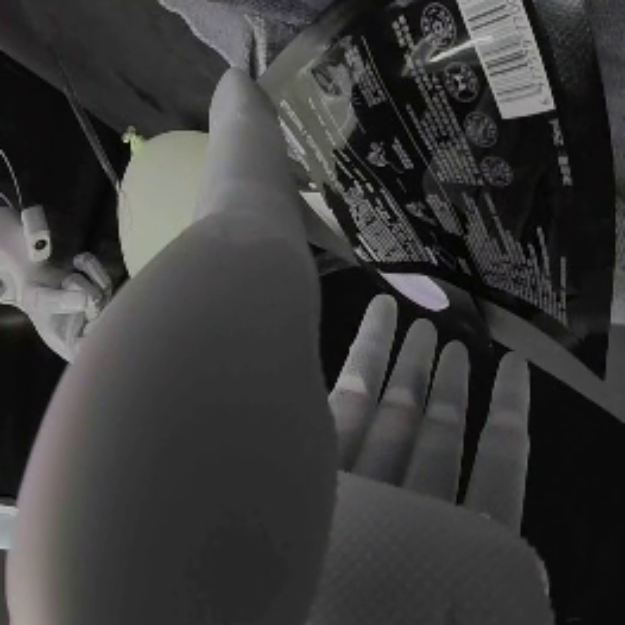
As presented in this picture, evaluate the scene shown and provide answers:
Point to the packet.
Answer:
(459, 100)

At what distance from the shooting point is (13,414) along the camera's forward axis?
1.02 m

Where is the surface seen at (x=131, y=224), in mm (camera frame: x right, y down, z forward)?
(-161, -65, 255)

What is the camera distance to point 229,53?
14.6 centimetres

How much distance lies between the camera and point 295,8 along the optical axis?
0.338 ft

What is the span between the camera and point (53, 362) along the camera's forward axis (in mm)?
1114

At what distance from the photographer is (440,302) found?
0.27 meters

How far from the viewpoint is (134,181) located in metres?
0.24

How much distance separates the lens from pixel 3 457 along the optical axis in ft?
3.38

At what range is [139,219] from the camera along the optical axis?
25.3 centimetres
